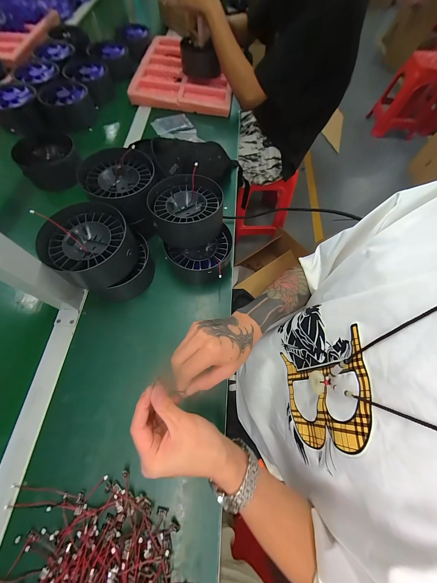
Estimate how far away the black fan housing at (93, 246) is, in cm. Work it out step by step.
Edges: (35, 247), (138, 247)
Real size ≈ 18.2 cm
Size in pixels = 138 - 35 = 103 px
Focal length ≈ 210 px
Distance from the camera = focal length × real size / size in pixels = 210 × 18.2 / 103 = 37.1 cm
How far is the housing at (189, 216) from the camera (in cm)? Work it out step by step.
Edges: (147, 206), (223, 206)
Real size ≈ 15.4 cm
Size in pixels = 223 - 147 = 76 px
Distance from the camera = focal length × real size / size in pixels = 210 × 15.4 / 76 = 42.6 cm
